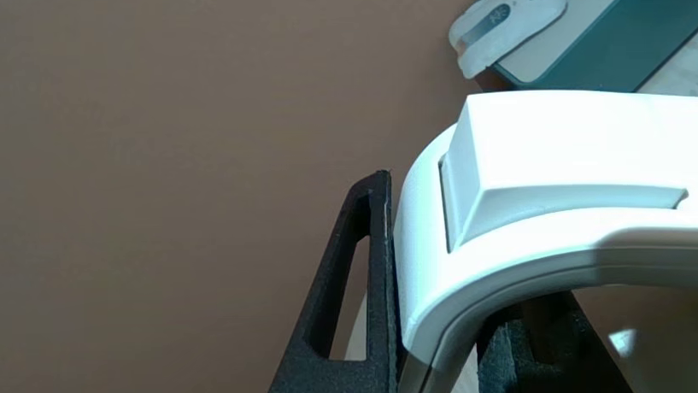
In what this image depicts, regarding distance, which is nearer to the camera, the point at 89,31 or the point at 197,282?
the point at 89,31

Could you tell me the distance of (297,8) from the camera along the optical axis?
422mm

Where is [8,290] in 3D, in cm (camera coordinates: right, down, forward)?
(-29.1, 8.1, 48.8)

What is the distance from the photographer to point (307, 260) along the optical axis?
0.56m

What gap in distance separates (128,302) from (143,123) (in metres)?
0.19

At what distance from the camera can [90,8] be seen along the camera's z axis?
0.38m

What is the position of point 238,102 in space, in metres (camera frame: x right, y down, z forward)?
(-0.087, -0.074, 0.451)

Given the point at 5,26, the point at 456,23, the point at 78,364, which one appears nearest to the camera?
the point at 5,26

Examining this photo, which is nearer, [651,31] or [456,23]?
[651,31]

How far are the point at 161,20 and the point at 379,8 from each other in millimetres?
161

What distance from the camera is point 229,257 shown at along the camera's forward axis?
1.756 ft

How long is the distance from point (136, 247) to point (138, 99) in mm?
141

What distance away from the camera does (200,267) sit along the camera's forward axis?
0.53 meters

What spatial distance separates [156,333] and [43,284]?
11.7cm

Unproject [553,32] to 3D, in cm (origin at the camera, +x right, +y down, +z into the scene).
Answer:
(14.0, -11.2, 38.0)

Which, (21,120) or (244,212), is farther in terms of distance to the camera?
(244,212)

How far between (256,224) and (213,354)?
176 millimetres

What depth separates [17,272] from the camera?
48.0cm

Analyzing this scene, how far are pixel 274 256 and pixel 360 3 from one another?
25.0 centimetres

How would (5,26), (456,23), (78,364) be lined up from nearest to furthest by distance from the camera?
(5,26), (456,23), (78,364)

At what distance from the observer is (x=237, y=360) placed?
24.23 inches

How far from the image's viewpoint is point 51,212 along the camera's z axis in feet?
1.50

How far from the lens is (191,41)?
0.41 meters
